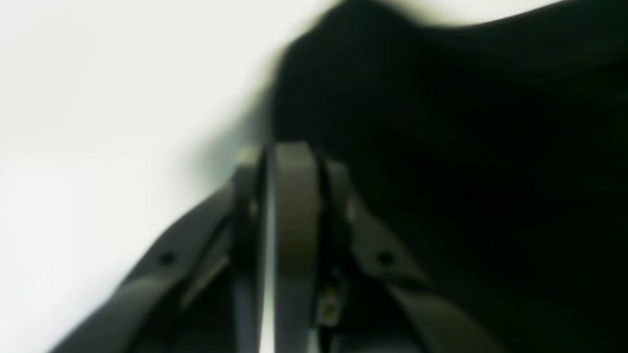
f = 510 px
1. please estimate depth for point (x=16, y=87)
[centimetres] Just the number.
15.7
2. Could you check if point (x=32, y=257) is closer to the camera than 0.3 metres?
yes
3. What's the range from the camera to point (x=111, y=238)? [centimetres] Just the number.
14.5
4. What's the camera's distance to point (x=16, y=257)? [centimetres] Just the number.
13.7
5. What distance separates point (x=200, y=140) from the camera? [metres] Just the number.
0.164
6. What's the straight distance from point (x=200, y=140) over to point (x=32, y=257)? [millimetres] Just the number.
61
